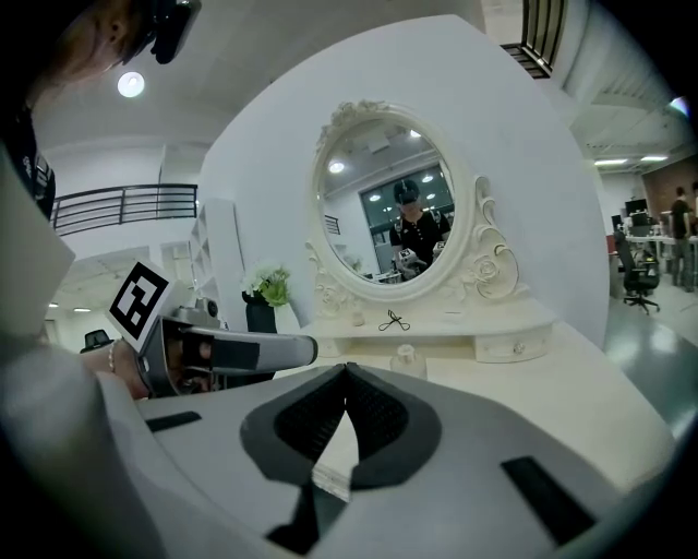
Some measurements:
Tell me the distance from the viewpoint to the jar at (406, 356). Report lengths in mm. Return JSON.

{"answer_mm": 266}

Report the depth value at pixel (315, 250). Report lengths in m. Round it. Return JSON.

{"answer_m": 0.61}

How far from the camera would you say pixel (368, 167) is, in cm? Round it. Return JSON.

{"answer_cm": 49}

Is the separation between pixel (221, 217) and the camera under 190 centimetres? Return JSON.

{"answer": true}

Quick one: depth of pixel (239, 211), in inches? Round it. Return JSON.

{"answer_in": 45}

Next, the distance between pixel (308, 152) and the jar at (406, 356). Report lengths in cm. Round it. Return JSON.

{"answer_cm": 88}

